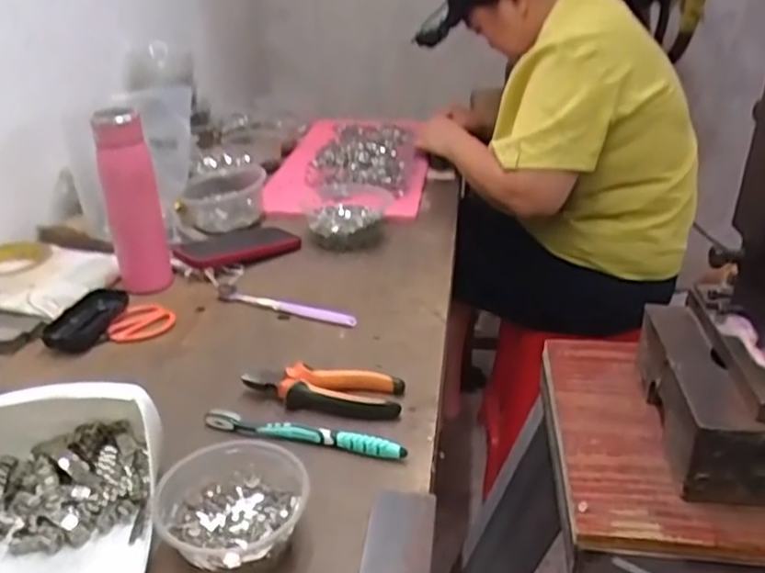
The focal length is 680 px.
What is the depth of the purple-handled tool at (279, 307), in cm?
81.7
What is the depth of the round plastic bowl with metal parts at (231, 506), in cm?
49.8
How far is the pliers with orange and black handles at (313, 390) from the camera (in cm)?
65.7
